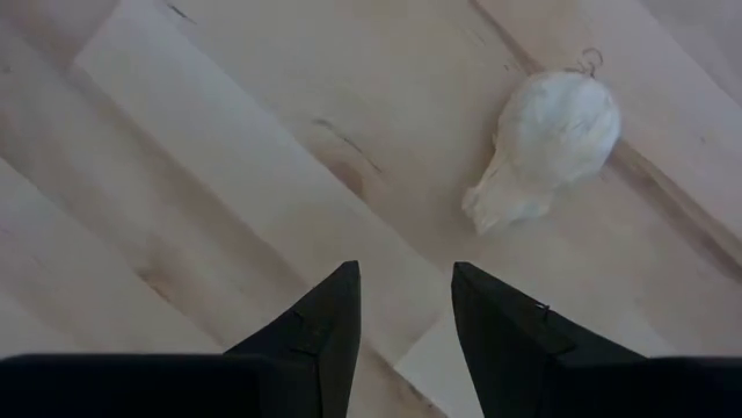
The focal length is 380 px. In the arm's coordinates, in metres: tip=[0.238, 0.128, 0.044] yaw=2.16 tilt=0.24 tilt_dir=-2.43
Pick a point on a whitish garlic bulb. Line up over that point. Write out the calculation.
Whitish garlic bulb: at (554, 138)
Where the gripper would land: (403, 238)
Error right in the picture: about 0.052 m
Error up in the picture: about 0.041 m
Picture right, in the arm's axes = (cos(yaw), sin(yaw)) = (cos(2.16), sin(2.16)) = (-0.556, 0.831)
Picture up, in the arm's axes = (-sin(yaw), cos(yaw)) = (-0.831, -0.556)
Move = error right * picture right + error up * picture up = 0.052 * (-0.556, 0.831) + 0.041 * (-0.831, -0.556) = (-0.063, 0.020) m
Goal = tip + move = (0.238, 0.128) + (-0.063, 0.020) = (0.175, 0.148) m
Length of the move = sqrt((-0.063)^2 + 0.020^2) = 0.066 m
Lined up to begin with (within 0.02 m)? 0.066 >= 0.02, so no
